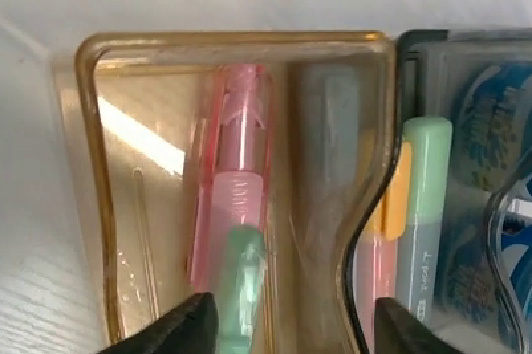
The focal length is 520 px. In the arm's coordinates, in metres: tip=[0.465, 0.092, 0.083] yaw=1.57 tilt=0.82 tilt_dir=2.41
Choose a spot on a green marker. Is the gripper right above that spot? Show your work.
Green marker: at (243, 271)
Going straight down, the gripper lands at: (238, 274)
Error right in the image ≈ 0.002 m
Error up in the image ≈ 0.000 m
Image right, in the arm's axes = (cos(yaw), sin(yaw)) = (cos(1.57), sin(1.57)) = (0.001, 1.000)
Image up, in the arm's axes = (-sin(yaw), cos(yaw)) = (-1.000, 0.001)
Move = error right × image right + error up × image up = 0.002 × (0.001, 1.000) + 0.000 × (-1.000, 0.001) = (0.000, 0.002) m
New position = tip + move = (0.465, 0.092) + (0.000, 0.002) = (0.465, 0.094) m
Length of the move = √(0.000² + 0.002²) = 0.002 m
Lined up (within 0.02 m)? 0.002 < 0.02, so yes
